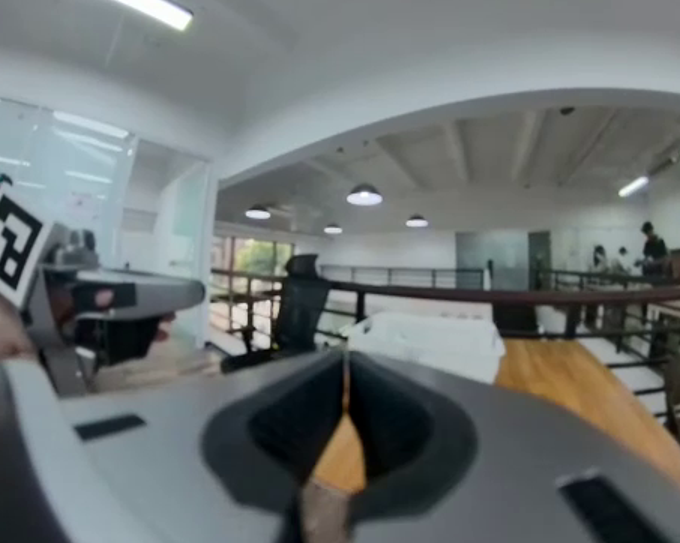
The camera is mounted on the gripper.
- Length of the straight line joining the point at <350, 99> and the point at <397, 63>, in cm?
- 48.0 cm
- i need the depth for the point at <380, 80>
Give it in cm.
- 137.9 cm
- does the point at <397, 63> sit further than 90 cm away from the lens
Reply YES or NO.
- YES
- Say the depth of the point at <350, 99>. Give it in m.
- 1.532 m
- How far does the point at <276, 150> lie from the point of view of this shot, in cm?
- 201.2 cm
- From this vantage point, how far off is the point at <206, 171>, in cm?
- 250.9 cm
